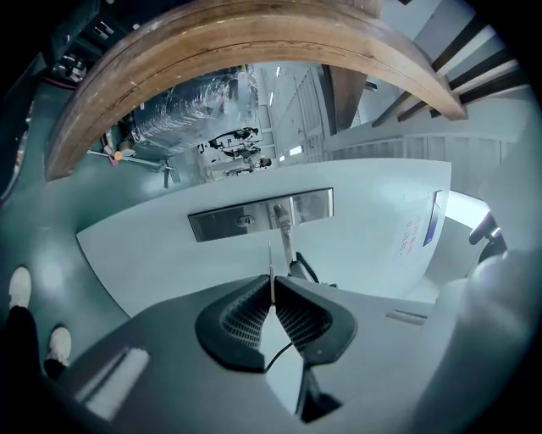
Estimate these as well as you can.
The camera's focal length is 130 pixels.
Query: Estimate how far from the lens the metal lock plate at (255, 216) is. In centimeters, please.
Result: About 26.2cm from the camera.
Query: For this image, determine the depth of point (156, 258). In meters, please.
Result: Estimated at 0.277m.
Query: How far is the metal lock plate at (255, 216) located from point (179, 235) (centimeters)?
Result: Estimated: 18.9cm.
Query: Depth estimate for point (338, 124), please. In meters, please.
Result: That's 1.559m.
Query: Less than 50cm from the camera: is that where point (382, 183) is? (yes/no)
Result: yes
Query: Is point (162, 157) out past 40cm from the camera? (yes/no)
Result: yes
